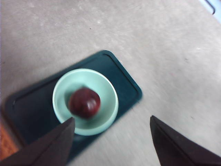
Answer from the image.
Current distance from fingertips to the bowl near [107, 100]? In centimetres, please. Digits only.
20.5
